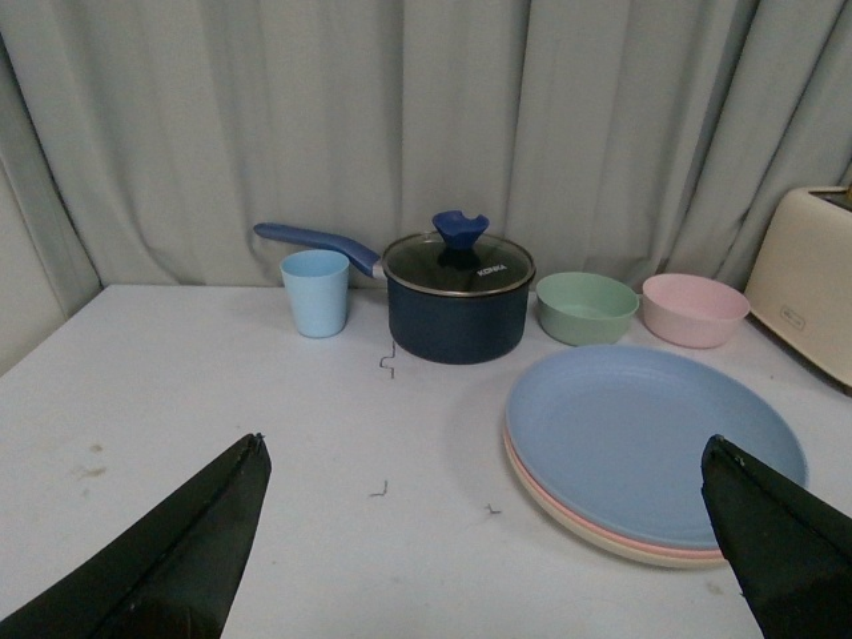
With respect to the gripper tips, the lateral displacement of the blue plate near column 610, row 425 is 15.9 centimetres to the right.
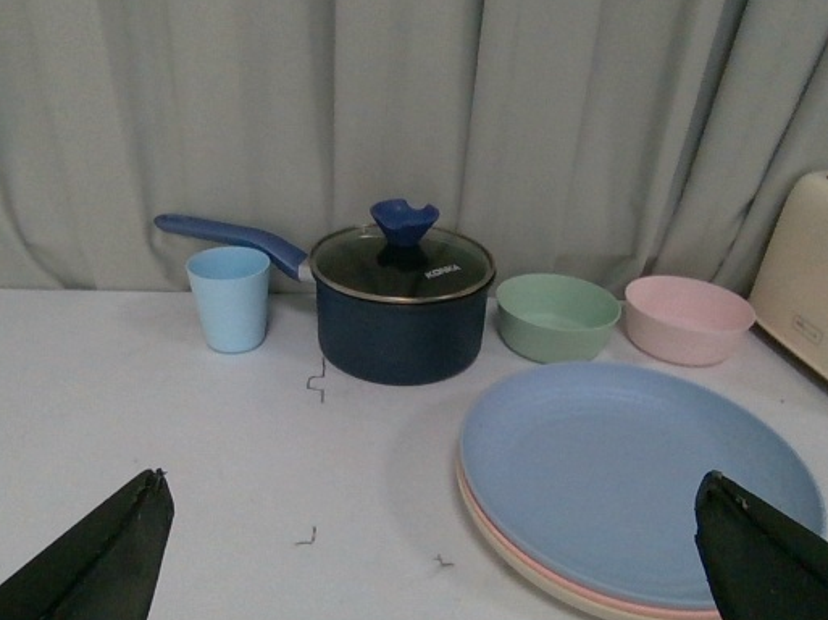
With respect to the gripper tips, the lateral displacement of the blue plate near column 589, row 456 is 16.3 centimetres to the right.
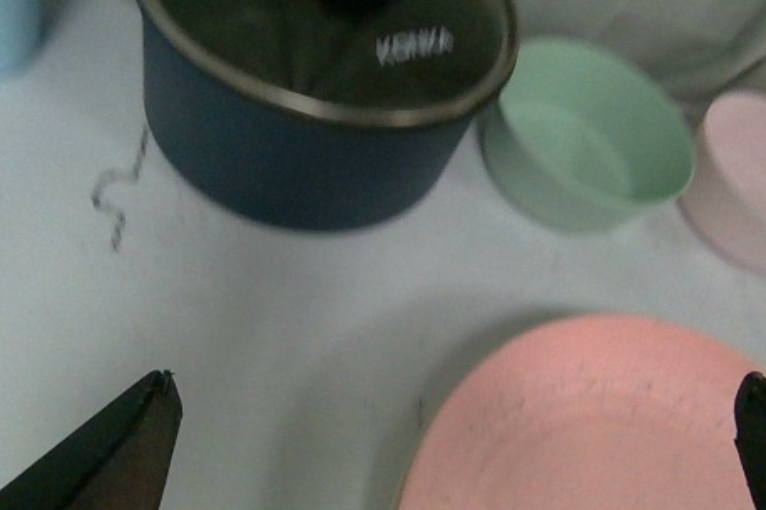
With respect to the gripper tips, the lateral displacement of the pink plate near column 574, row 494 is 7.0 centimetres to the right.
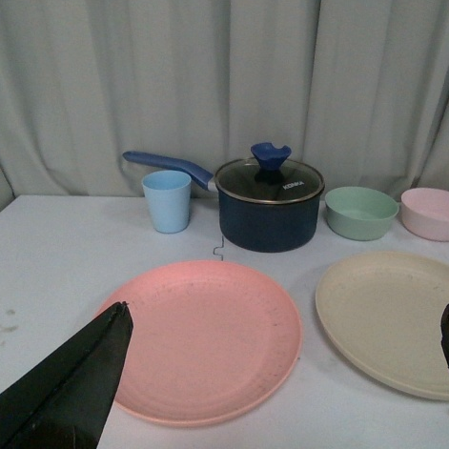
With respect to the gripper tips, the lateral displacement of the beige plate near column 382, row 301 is 16.6 centimetres to the right.
